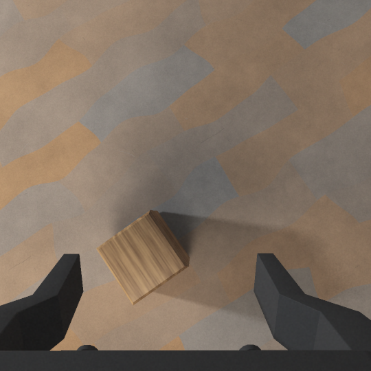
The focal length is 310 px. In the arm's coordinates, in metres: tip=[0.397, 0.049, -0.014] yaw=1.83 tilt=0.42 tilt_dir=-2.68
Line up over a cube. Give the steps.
Cube: pixel (143, 255)
Spot straight below the gripper: (175, 258)
Offset right in the image ≈ -0.016 m
Offset up in the image ≈ 0.001 m
Image right, in the arm's axes = (cos(yaw), sin(yaw)) = (cos(1.83), sin(1.83)) = (-0.256, 0.967)
Image up, in the arm's axes = (-sin(yaw), cos(yaw)) = (-0.967, -0.256)
Move = offset right × image right + offset up × image up = -0.016 × (-0.256, 0.967) + 0.001 × (-0.967, -0.256) = (0.003, -0.016) m
Target = tip + move = (0.397, 0.049) + (0.003, -0.016) = (0.400, 0.033) m
Length of the move = √(0.003² + (-0.016)²) = 0.016 m
Lined up already (within 0.02 m)? 0.016 < 0.02, so yes
